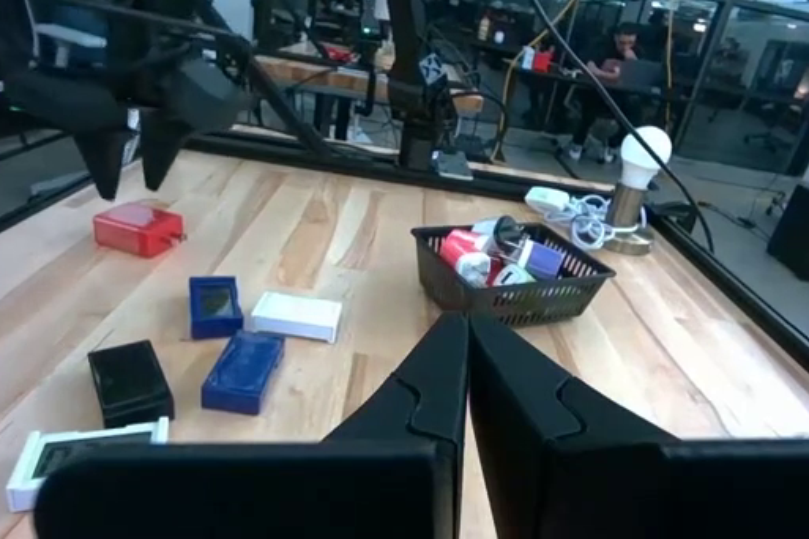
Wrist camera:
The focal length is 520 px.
With depth held fixed, what translation aligns the gripper with the blue block at pixel (x=235, y=382) (cm)?
12.7 centimeters left and 12.2 centimeters down
The red charger block at pixel (x=137, y=229) is on the left or the right of the end effector?
left
Determine if the end effector, advanced 30 centimeters along its pointing direction, would still be short of the blue block at pixel (x=235, y=382). Return a boolean.
false
